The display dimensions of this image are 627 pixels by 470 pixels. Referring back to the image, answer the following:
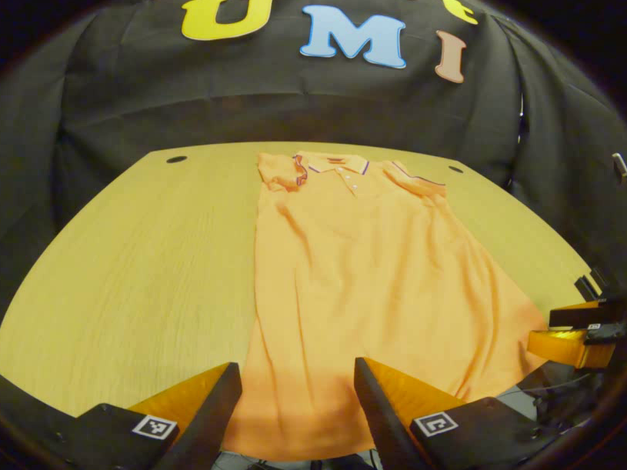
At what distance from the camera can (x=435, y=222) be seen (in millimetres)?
365

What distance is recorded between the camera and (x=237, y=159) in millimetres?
574

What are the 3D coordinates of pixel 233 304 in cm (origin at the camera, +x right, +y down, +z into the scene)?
(-7.6, 7.5, 21.8)

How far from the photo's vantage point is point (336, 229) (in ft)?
1.095

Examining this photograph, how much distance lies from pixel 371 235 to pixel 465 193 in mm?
398

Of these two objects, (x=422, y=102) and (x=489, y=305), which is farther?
(x=422, y=102)

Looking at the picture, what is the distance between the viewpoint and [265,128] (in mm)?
749

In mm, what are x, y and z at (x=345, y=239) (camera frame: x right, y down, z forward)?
(41, 6, 316)

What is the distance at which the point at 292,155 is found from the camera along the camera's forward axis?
0.625m

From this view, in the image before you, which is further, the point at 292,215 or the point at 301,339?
the point at 292,215

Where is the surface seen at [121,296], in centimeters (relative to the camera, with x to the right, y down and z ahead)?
(-20.8, 7.2, 20.1)

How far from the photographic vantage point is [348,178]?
0.486m

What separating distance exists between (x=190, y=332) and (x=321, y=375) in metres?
0.122

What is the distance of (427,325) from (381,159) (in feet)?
1.902

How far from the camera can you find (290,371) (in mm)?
163

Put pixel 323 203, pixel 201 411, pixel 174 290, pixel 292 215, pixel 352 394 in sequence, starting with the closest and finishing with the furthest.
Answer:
pixel 201 411 → pixel 352 394 → pixel 174 290 → pixel 292 215 → pixel 323 203

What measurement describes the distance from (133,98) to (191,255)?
2.665 ft

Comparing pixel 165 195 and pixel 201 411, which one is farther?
pixel 165 195

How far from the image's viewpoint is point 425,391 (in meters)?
0.090

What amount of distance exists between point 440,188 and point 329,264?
317mm

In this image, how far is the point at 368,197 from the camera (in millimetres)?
424

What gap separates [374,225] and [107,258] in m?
0.381

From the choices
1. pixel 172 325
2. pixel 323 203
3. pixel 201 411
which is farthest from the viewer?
pixel 323 203
